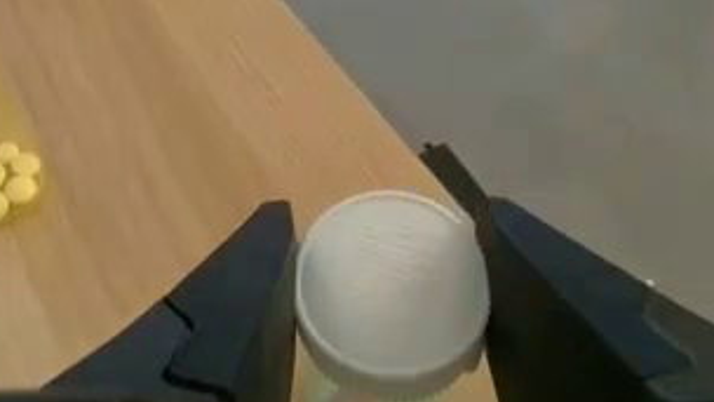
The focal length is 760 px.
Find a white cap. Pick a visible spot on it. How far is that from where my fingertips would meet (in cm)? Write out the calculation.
Where the fingertips would meet: pixel (391, 231), depth ≈ 10.9 cm
White cap: pixel (393, 290), depth ≈ 9.2 cm
Forward = object depth − fingertip depth = 9.2 − 10.9 = -1.7 cm
Right of the fingertips ≈ -0.1 cm
Down from the fingertips ≈ 0.4 cm
Distance = √(forward² + right² + down²) = √((-1.7)² + (-0.1)² + 0.4²) = 1.7 cm
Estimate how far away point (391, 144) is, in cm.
18.7
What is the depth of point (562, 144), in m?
1.353
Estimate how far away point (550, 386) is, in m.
0.075
